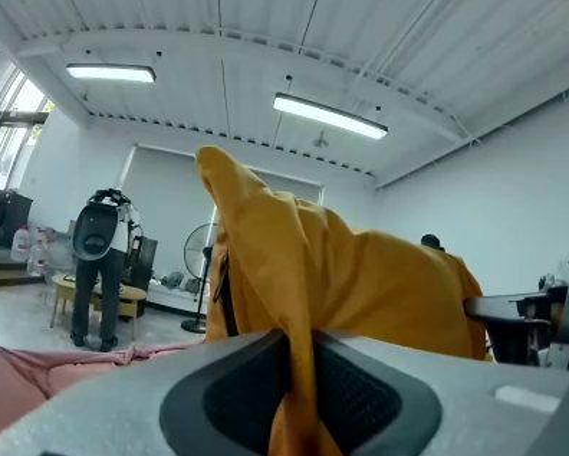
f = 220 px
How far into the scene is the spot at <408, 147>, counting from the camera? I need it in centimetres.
It's about 267.1 centimetres away.
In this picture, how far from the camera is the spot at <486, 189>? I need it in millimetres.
I'd estimate 1787 millimetres.
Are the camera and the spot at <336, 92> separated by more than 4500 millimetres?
no
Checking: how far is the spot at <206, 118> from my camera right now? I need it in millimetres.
The camera is 2965 millimetres from the spot at <206, 118>.
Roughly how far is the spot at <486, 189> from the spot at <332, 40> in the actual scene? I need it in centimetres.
Roughly 215.2 centimetres in a straight line.
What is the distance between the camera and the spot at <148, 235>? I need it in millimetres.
Roughly 3245 millimetres from the viewpoint.
